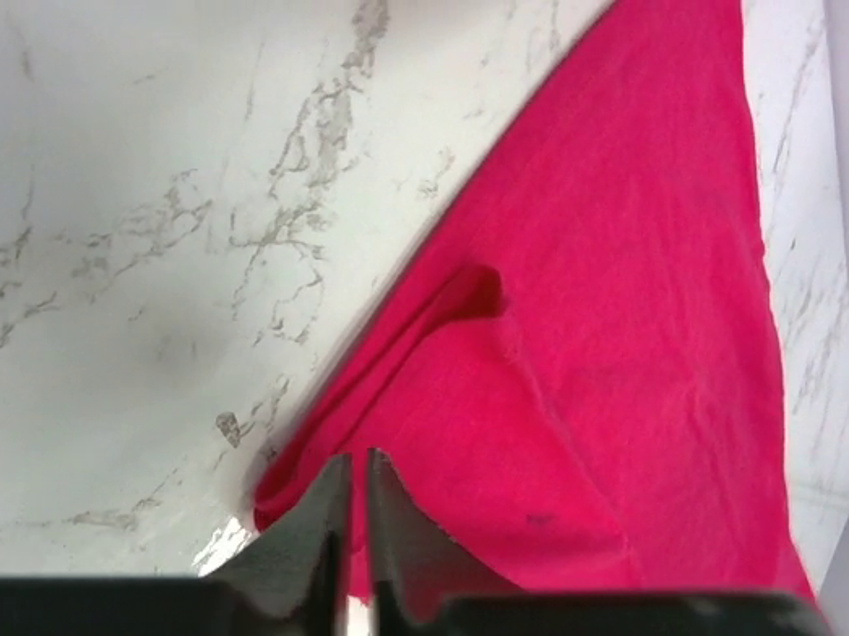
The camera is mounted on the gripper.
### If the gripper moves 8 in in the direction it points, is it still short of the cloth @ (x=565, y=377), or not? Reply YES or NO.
NO.

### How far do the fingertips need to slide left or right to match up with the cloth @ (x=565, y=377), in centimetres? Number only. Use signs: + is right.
8.8

